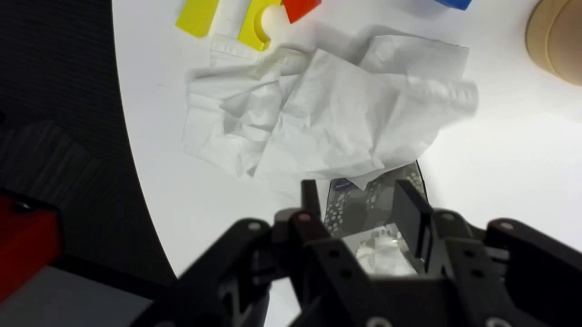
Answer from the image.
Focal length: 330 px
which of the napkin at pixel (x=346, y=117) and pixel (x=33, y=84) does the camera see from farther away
Pixel (x=33, y=84).
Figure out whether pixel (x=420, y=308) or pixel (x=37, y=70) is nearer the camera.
Pixel (x=420, y=308).
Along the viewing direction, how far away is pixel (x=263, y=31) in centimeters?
Approximately 38.0 cm.
